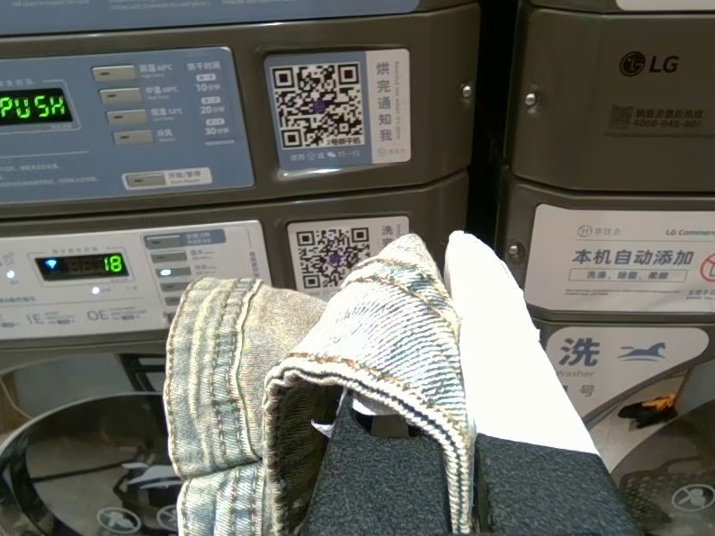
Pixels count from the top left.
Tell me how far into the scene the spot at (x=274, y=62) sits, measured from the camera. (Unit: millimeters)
395 millimeters, roughly.
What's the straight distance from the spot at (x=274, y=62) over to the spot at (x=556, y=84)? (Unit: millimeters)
193 millimeters or so.
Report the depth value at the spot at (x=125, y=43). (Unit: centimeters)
The spot at (x=125, y=43) sits about 38.0 centimeters away.
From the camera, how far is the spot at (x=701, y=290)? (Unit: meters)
Close to 0.483 meters.
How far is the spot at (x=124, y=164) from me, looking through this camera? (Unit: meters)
Approximately 0.428 meters.
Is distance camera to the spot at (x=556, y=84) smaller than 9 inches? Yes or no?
No
